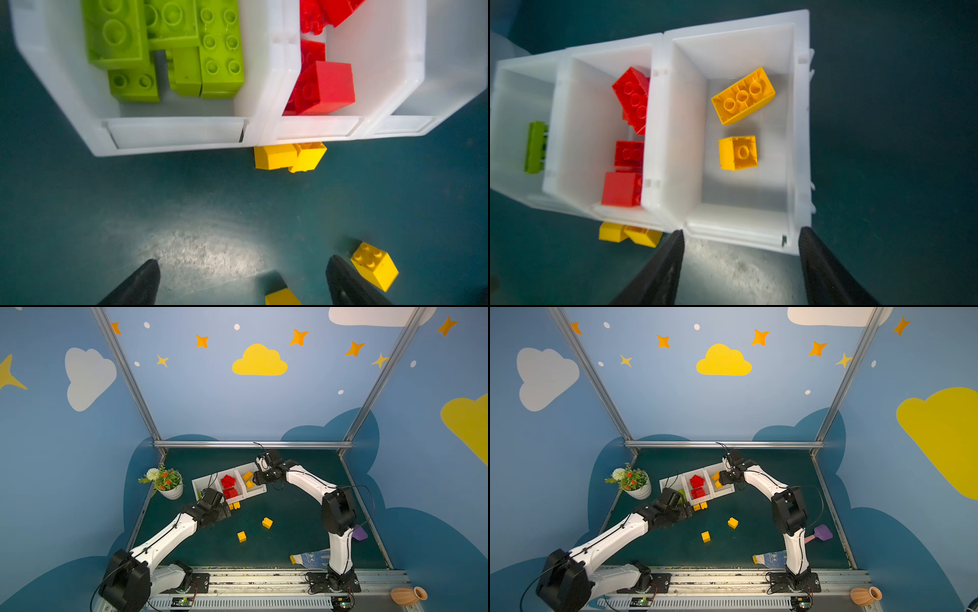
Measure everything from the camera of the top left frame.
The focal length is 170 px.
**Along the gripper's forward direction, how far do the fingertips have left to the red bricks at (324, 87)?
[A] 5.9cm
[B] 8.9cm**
B

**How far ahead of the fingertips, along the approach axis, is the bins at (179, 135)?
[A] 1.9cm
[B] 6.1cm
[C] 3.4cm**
B

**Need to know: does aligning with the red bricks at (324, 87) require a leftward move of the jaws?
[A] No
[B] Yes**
A

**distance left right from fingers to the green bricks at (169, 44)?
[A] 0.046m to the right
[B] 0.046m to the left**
B

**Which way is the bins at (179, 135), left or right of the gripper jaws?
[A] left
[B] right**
A

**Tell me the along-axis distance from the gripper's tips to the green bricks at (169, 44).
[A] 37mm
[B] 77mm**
B

